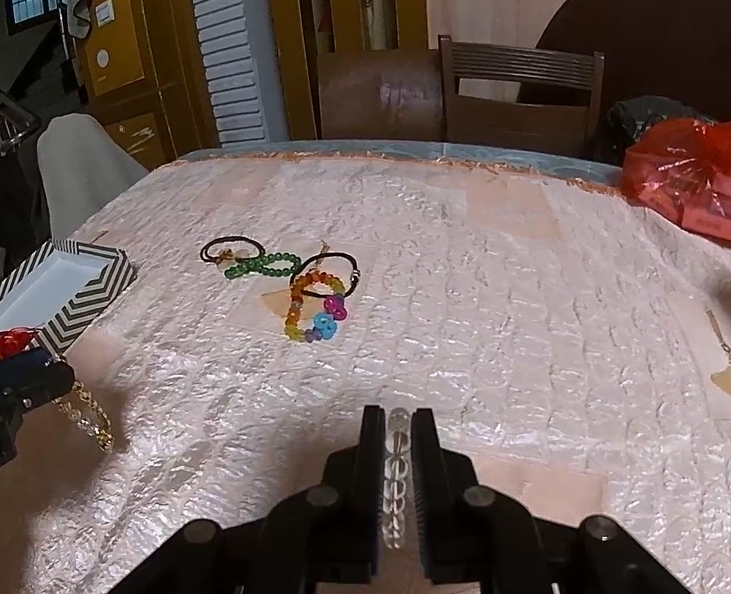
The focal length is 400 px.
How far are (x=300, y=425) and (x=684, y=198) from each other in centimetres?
47.7

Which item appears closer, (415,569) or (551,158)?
(415,569)

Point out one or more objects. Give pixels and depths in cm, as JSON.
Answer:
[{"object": "red plastic bag", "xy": [701, 183], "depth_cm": 32.6}]

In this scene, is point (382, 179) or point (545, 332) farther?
point (382, 179)

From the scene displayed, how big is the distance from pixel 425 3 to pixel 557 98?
40.6cm

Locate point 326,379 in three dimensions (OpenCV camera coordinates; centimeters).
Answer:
(-2.7, 5.5, 26.2)

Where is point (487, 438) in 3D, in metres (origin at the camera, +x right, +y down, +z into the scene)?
(0.070, 0.082, 0.213)

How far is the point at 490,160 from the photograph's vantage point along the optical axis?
524 millimetres

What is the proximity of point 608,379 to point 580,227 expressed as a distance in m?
0.21

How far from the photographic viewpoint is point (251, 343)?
296 millimetres

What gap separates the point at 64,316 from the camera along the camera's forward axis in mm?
304

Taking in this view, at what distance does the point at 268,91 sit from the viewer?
111.3 cm

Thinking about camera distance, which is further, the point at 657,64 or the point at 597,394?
the point at 657,64

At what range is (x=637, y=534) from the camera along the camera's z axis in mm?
149

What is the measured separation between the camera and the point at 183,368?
281 mm

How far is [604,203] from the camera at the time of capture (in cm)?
41.3

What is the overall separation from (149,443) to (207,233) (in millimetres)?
276

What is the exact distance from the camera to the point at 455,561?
60mm
